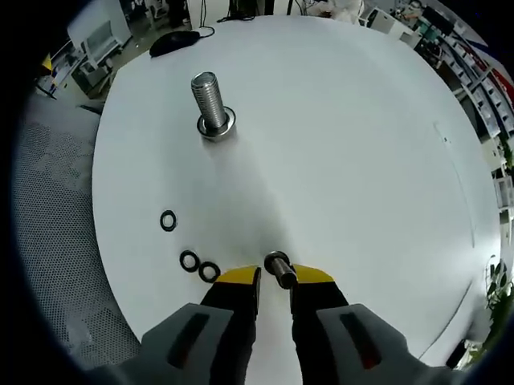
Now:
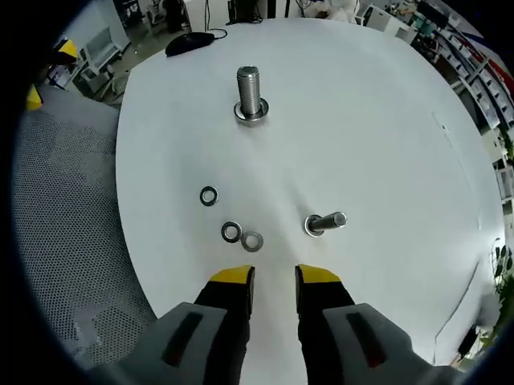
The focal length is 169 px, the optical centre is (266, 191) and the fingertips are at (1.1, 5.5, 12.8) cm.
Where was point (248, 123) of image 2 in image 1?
[211, 138]
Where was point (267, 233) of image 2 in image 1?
[224, 259]
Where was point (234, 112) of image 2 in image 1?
[197, 126]
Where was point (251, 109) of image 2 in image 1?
[215, 122]
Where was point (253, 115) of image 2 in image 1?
[218, 128]
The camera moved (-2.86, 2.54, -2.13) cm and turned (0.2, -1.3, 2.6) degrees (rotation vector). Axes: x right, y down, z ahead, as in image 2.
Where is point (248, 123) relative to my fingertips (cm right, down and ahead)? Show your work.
Same point in image 1: (211, 138)
Lens distortion: small
Without the rotation = (211, 138) rotated by (-0.2, 1.3, -2.6) degrees = (213, 141)
Disparity in x = 213 − 248 = -35 px
Pixels from centre = 213 − 266 = -53 px
Depth = (focal length × move right − pixels from centre × move ahead) / disparity = (169 × (-2.86) − (-53) × (-2.13)) / (-35) = (-483.34 − 112.89) / (-35) = -596.23 / (-35) = 17.0 cm
Right of the camera ≈ -1.9 cm
Down from the camera ≈ -7.3 cm
From the fingertips = (right, down, depth) − fingertips = (-1.9, -7.3, 17.0) − (1.1, 5.5, 12.8) = (-3.0, -12.8, 4.2) cm
Would the fingertips close on that exact spot? no
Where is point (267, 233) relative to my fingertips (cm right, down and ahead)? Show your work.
Same point in image 1: (224, 259)
Lens distortion: too large to triangulate
Depth by eye ≈ 14.8 cm
Right of the camera = (x − centre x) × depth / focal length = (267 − 266) × 14.8 / 169 = 0.1 cm
Down from the camera = (y − centre y) × depth / focal length = (233 − 191) × 14.8 / 169 = 3.7 cm
From the fingertips = (right, down, depth) − fingertips = (0.1, 3.7, 14.8) − (1.1, 5.5, 12.8) = (-1.0, -1.8, 2.0) cm
Would the fingertips close on that exact spot? no
